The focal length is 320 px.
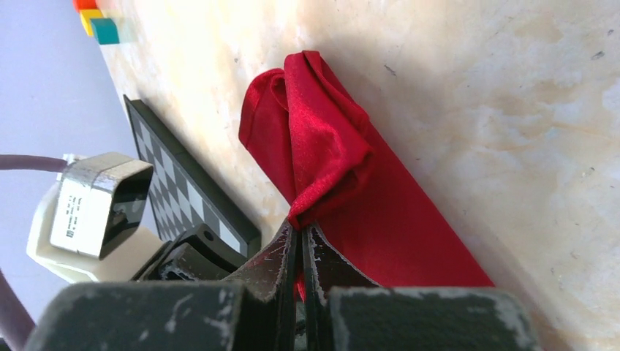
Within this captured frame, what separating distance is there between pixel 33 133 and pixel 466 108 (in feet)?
2.228

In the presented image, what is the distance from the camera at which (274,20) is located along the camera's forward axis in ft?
0.582

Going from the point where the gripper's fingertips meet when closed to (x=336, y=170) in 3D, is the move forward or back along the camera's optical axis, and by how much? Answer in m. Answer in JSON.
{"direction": "back", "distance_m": 0.023}

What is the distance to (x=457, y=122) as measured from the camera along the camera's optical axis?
0.388 ft

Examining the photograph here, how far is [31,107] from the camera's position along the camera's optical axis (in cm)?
53.3

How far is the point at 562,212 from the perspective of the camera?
0.333ft

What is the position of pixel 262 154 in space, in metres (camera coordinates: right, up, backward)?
(-0.025, 0.012, -0.167)

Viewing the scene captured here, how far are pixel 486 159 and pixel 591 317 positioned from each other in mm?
63

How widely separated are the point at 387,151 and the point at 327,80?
0.044 meters

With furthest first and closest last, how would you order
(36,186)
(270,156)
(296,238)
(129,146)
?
(129,146)
(36,186)
(270,156)
(296,238)

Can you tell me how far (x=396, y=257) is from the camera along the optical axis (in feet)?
0.465

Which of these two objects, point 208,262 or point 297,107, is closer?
point 297,107

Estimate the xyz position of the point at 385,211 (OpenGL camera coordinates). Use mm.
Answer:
(34, -15, -142)

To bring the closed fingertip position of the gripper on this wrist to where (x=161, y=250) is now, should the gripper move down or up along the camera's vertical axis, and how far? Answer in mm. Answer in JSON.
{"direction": "down", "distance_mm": 22}

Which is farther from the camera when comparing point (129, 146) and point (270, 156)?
point (129, 146)

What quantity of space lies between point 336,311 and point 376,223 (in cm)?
11.6

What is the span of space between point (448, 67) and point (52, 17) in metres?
0.704

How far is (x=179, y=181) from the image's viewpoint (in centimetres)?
36.6

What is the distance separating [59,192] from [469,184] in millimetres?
177

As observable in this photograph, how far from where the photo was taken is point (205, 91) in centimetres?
28.0

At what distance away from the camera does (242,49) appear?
0.211m

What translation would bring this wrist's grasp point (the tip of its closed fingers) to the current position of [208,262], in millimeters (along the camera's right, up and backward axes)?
(-51, -25, -20)

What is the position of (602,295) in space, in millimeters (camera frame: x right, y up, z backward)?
(94, -38, -101)

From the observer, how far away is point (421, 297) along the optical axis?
0.032 metres

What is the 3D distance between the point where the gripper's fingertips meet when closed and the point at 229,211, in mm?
168

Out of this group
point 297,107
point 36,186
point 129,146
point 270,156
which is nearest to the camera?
point 297,107

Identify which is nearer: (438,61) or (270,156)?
(438,61)
